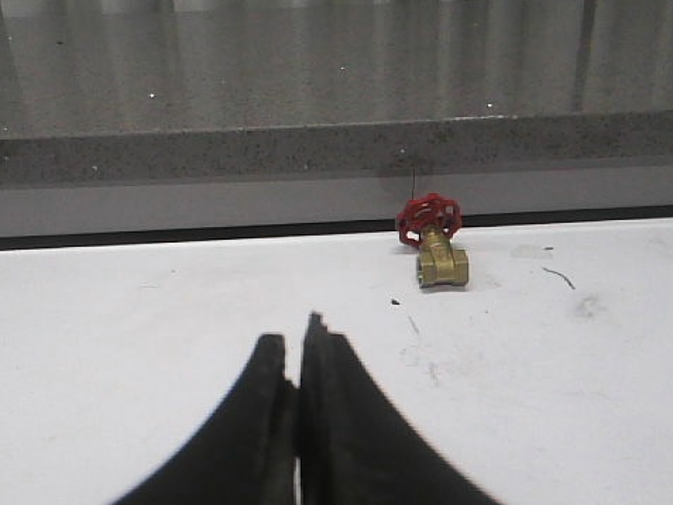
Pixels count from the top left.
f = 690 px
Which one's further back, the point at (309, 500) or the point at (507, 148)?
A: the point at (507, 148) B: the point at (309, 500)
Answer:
A
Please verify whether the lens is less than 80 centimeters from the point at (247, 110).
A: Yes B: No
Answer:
A
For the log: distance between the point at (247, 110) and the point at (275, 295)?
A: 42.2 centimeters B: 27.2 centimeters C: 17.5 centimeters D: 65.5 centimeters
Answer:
C
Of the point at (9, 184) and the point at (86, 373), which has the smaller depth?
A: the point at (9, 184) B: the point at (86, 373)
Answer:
B
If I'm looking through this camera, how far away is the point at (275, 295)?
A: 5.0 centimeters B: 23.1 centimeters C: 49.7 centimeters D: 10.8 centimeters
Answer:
C
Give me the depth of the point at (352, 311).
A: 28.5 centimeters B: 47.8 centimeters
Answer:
B
